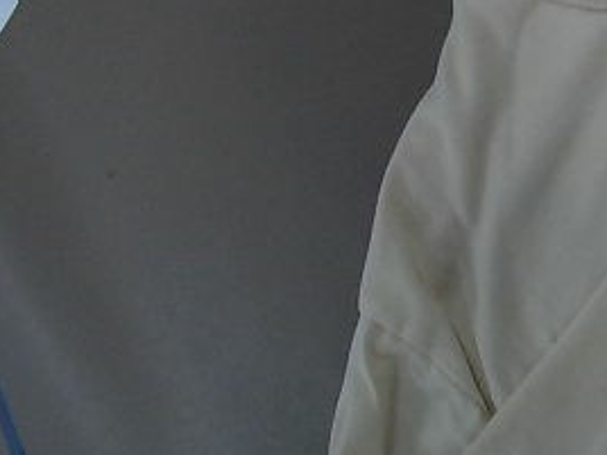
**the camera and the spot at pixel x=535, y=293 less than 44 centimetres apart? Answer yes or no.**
Yes

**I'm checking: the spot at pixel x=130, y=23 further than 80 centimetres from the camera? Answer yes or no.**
No

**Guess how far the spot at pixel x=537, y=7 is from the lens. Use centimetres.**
From where the picture was taken, the spot at pixel x=537, y=7 is about 30.1 centimetres away.

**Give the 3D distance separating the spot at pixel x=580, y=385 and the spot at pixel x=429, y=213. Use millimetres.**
The vector from the spot at pixel x=580, y=385 to the spot at pixel x=429, y=213 has a length of 72 millimetres.

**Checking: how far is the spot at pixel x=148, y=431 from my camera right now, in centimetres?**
From the lens, the spot at pixel x=148, y=431 is about 42.0 centimetres away.

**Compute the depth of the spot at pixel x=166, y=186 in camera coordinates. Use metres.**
Along the camera's viewing axis, the spot at pixel x=166, y=186 is 0.423 metres out.

